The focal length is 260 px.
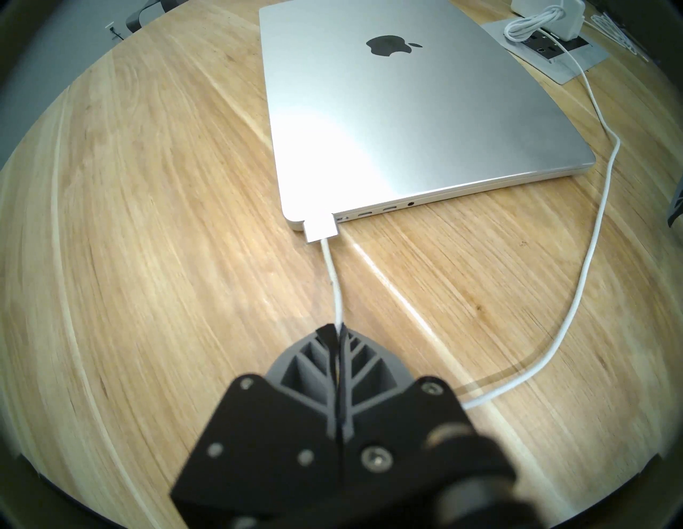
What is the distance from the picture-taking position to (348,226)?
158 mm

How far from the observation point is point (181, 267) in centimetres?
15.8

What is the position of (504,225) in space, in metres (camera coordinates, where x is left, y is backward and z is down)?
(-0.101, -0.152, -0.023)

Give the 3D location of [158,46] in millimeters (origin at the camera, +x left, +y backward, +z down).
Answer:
(253, -281, -302)

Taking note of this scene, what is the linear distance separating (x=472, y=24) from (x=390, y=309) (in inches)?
11.64

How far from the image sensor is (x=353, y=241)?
155 mm

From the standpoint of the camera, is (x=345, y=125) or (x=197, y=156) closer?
(x=345, y=125)

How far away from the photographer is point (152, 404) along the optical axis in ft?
0.42

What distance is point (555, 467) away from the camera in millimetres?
102

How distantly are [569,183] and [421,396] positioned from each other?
7.53 inches

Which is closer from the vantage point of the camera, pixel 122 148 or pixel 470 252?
pixel 470 252

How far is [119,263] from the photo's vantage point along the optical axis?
0.534 ft

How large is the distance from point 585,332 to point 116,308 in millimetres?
291

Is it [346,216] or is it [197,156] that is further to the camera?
[197,156]

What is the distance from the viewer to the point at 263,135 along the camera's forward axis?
7.52 inches

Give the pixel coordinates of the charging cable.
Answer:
(334,284)

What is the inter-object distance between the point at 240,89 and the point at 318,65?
77 mm

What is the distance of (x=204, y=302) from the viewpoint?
14.8cm

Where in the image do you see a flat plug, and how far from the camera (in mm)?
(320, 231), 140 mm

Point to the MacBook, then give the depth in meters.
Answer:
(387, 122), 0.165 meters
